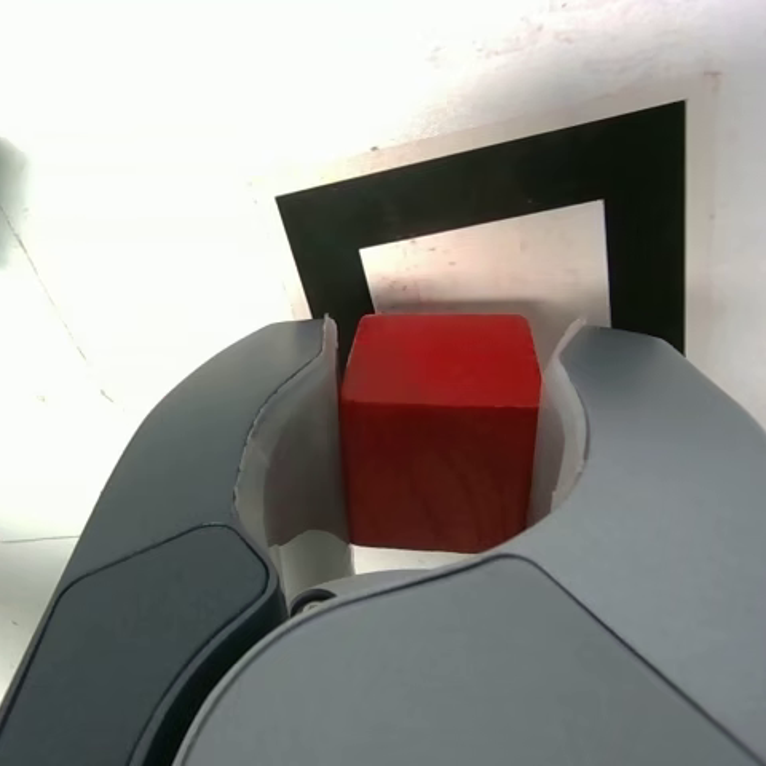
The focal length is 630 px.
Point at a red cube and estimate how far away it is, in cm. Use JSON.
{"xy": [441, 428], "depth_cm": 11.8}
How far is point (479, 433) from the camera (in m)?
0.117
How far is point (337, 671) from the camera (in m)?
0.055
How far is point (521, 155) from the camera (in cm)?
14.9
